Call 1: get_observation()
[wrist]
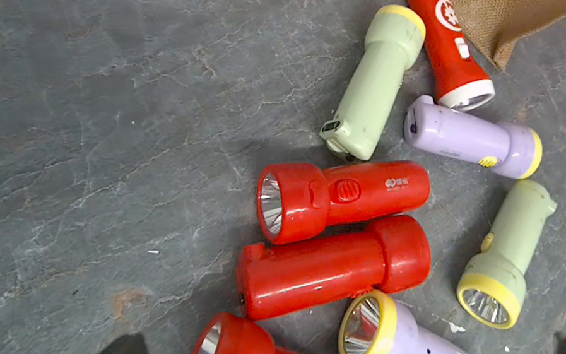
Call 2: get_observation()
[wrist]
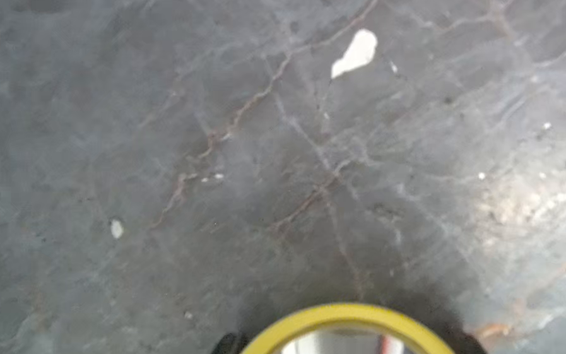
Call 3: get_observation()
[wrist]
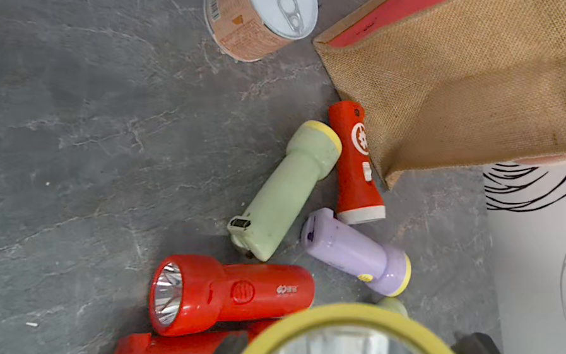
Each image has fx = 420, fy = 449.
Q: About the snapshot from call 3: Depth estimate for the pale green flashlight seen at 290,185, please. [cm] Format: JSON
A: {"estimate_cm": 35.6}
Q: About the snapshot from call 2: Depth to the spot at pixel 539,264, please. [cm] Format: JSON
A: {"estimate_cm": 8.9}
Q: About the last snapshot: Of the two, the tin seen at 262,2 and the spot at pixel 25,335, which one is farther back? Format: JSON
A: {"estimate": "tin seen at 262,2"}
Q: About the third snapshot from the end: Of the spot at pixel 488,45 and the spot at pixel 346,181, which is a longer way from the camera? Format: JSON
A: {"estimate": "spot at pixel 488,45"}
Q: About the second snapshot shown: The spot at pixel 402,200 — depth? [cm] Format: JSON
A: {"estimate_cm": 9.1}
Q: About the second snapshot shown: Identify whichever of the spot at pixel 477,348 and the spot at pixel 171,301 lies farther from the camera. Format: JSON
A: {"estimate": "spot at pixel 171,301"}
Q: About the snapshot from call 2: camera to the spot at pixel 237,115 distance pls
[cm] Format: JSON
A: {"estimate_cm": 9.2}
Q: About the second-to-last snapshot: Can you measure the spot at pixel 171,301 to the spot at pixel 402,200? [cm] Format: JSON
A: {"estimate_cm": 5.7}
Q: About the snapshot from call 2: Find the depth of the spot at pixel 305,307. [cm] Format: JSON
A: {"estimate_cm": 10.2}
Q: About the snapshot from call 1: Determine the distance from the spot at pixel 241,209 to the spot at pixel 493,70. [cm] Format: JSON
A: {"estimate_cm": 29.1}
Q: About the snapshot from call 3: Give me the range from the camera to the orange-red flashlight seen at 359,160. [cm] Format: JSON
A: {"estimate_cm": 41.4}
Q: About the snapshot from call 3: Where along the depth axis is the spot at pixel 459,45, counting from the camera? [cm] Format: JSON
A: {"estimate_cm": 36.6}
